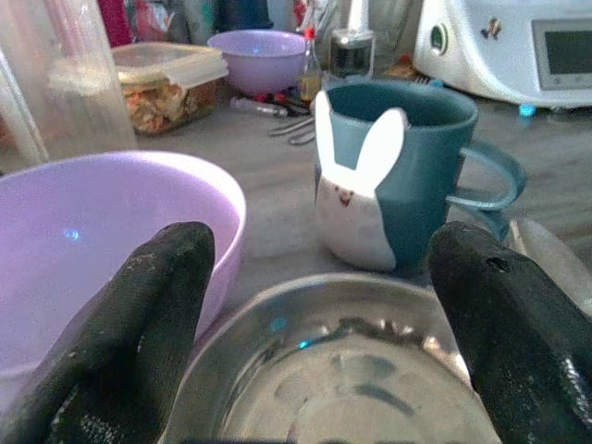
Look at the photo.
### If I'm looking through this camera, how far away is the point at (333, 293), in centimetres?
Roughly 17.7 centimetres

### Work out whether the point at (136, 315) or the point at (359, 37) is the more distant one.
The point at (359, 37)

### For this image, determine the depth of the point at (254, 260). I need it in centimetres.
Roughly 22.6 centimetres

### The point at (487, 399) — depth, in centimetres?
Roughly 7.3 centimetres

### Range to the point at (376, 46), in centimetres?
Roughly 60.9 centimetres

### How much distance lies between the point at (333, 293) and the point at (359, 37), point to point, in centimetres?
Roughly 46.5 centimetres

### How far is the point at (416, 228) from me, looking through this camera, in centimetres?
Roughly 18.8 centimetres

